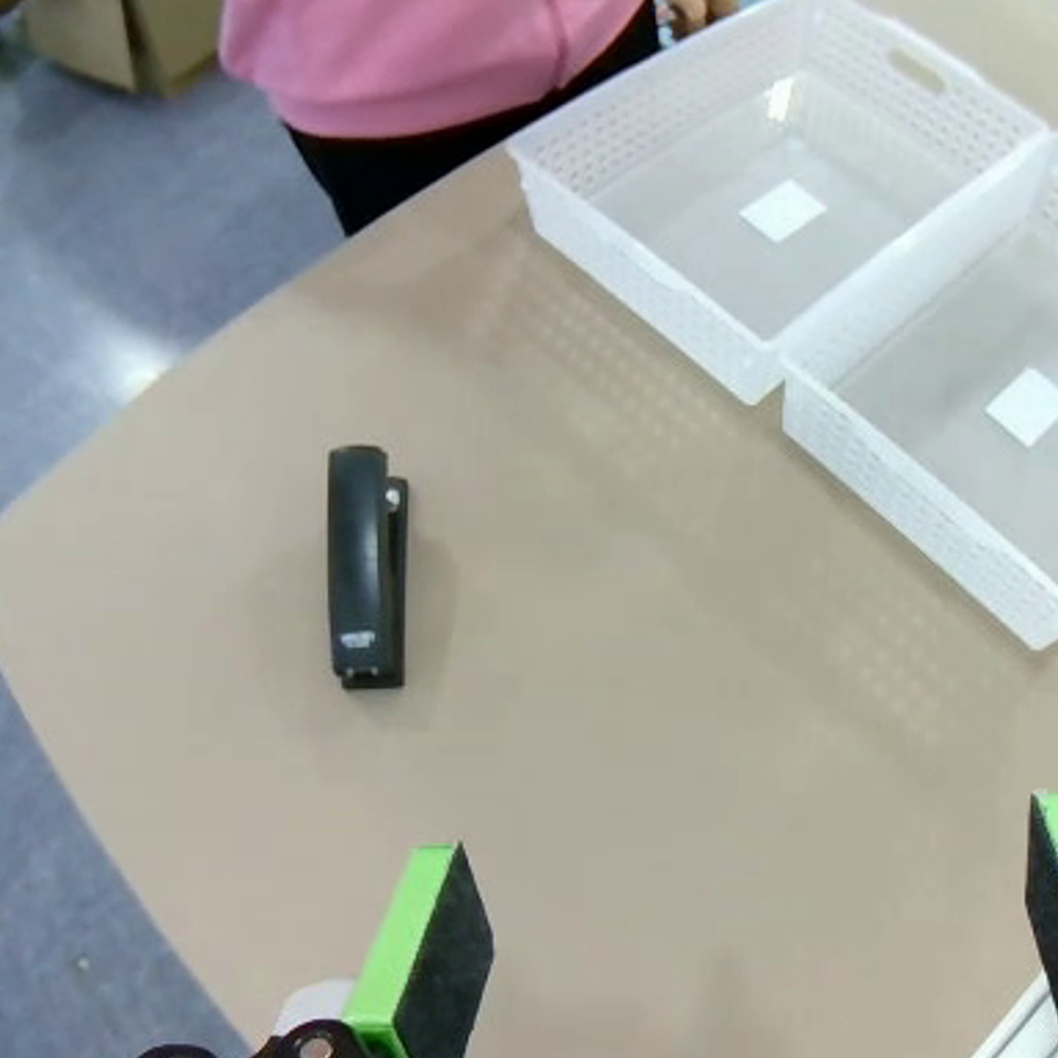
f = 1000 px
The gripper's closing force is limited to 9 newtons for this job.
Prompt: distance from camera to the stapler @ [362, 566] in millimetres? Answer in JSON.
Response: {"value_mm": 470}

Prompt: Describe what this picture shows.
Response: A gripper with green and black fingertips is over a tan table holding a black stapler and white baskets, with a person in a pink top standing nearby.

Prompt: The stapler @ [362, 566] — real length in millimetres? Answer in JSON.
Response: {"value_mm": 119}

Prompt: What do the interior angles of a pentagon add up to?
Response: The interior angles of a pentagon add up to 540 degrees.

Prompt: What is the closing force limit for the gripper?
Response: The closing force limit is 9 newtons.

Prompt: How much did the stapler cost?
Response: The photo can't show its price.

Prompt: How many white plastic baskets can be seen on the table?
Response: There are two white plastic baskets.

